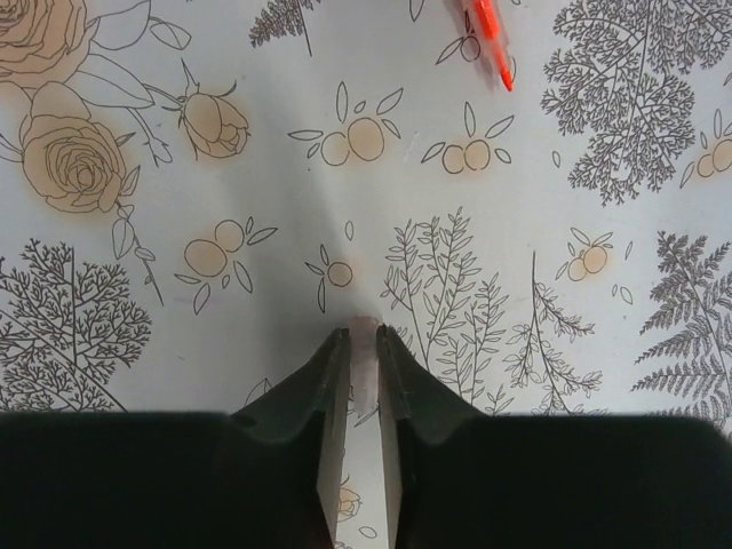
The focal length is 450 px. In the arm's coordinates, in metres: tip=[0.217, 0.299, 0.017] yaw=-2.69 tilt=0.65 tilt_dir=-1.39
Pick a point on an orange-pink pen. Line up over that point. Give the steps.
Orange-pink pen: at (486, 25)
Where the gripper would land: (359, 331)
Offset right in the picture ≈ 0.036 m
Offset up in the picture ≈ 0.096 m
Picture right, in the arm's axes = (cos(yaw), sin(yaw)) = (cos(-2.69), sin(-2.69)) = (-0.900, -0.436)
Picture up, in the arm's axes = (-sin(yaw), cos(yaw)) = (0.436, -0.900)
Move = offset right × picture right + offset up × picture up = 0.036 × (-0.900, -0.436) + 0.096 × (0.436, -0.900) = (0.009, -0.102) m
Goal = tip + move = (0.217, 0.299) + (0.009, -0.102) = (0.226, 0.197) m
Length of the move = √(0.009² + (-0.102)²) = 0.102 m
Lined up before moving (within 0.02 m)? 0.102 ≥ 0.02, so no
